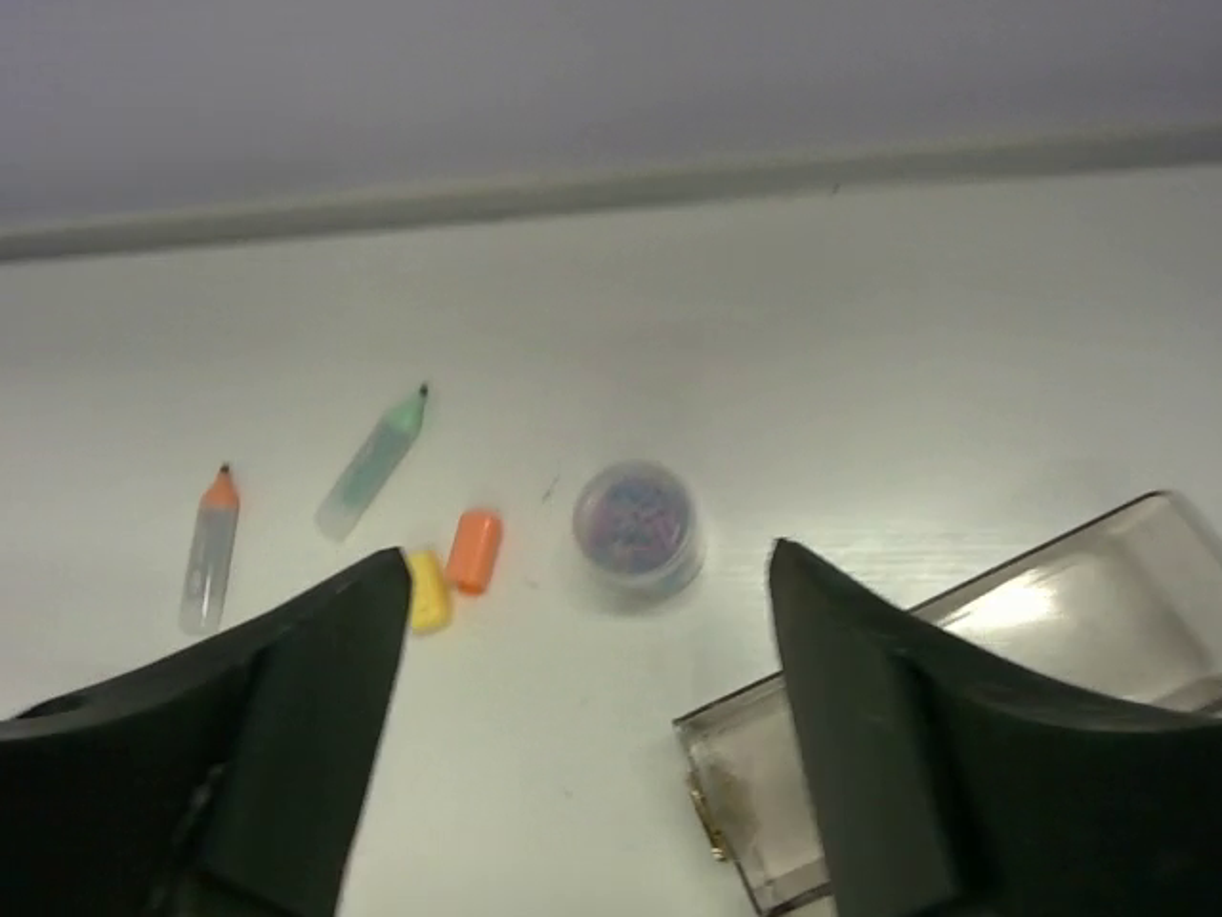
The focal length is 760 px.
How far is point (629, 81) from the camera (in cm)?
43.8
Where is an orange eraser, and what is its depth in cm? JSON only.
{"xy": [478, 539], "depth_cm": 41.0}
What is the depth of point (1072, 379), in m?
0.39
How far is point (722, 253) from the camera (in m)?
0.46
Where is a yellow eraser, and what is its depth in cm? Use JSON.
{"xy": [430, 593], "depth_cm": 40.7}
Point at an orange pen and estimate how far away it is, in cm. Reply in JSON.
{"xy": [205, 583], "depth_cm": 44.6}
